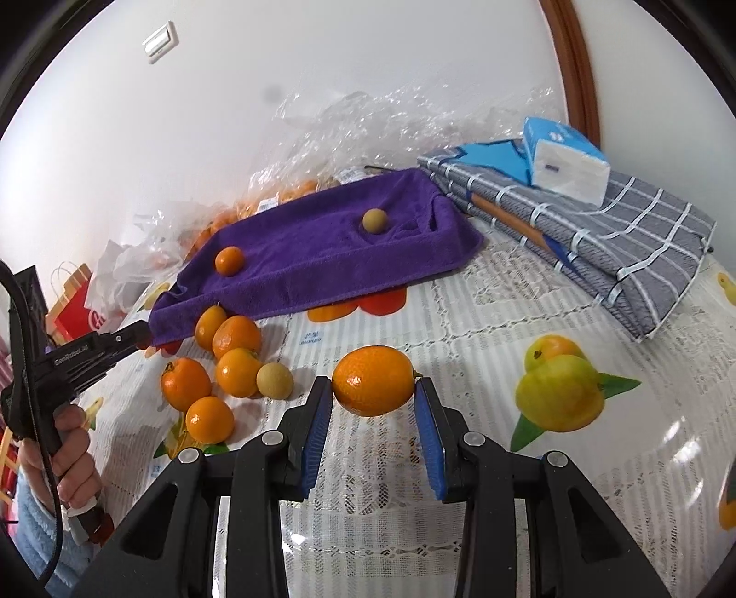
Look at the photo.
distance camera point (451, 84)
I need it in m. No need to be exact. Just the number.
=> 0.38
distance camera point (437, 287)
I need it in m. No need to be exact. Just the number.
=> 0.21
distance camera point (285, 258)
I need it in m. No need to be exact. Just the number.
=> 0.31
